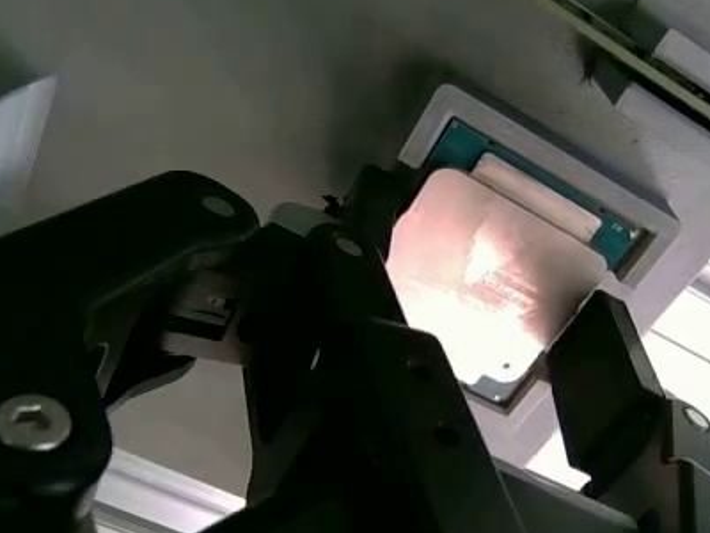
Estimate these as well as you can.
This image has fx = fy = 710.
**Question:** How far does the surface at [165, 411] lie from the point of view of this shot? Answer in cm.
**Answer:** 19.3 centimetres or so.

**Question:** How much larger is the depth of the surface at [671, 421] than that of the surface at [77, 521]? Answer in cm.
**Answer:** The gap is 4.1 centimetres.

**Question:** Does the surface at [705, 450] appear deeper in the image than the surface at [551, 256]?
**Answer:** No.

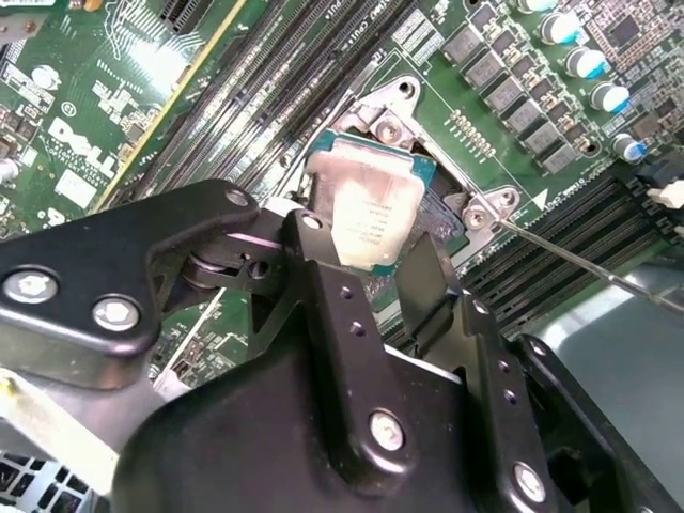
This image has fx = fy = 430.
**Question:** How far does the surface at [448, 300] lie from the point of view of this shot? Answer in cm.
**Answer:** 11.9 centimetres or so.

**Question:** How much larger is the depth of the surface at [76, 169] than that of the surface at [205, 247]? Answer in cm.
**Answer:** The gap is 6.3 centimetres.

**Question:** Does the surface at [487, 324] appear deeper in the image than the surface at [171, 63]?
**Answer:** No.

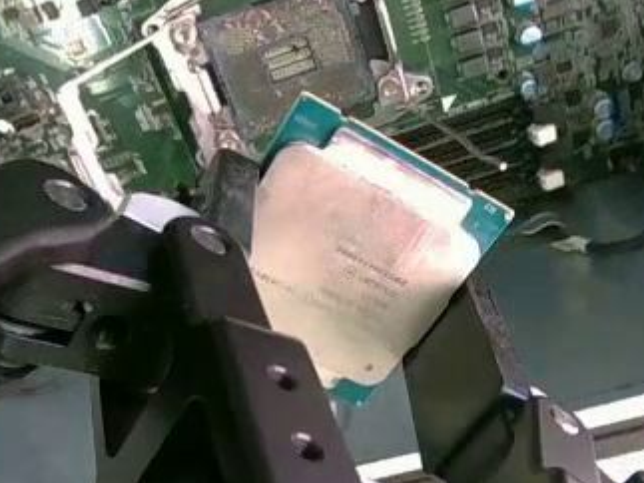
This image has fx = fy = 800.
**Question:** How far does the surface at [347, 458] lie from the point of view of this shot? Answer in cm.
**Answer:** 7.9 centimetres or so.

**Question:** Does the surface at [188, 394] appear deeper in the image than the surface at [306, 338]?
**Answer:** No.

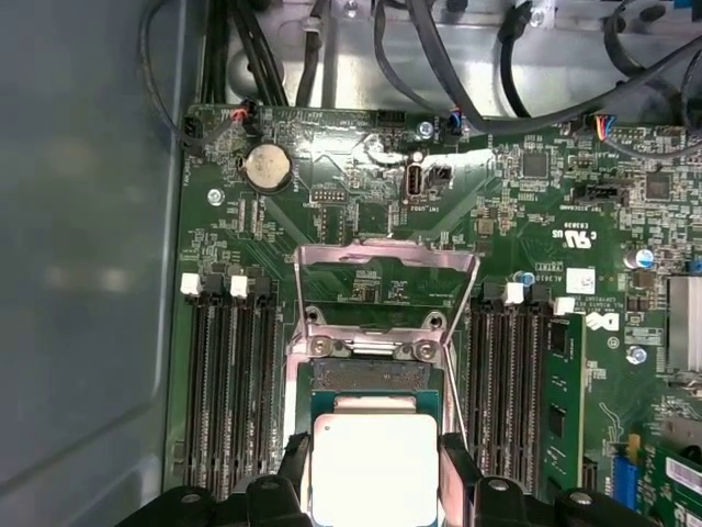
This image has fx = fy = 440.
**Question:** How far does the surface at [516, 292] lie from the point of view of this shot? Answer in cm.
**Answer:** 18.2 centimetres or so.

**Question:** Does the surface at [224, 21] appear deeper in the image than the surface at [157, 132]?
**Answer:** Yes.

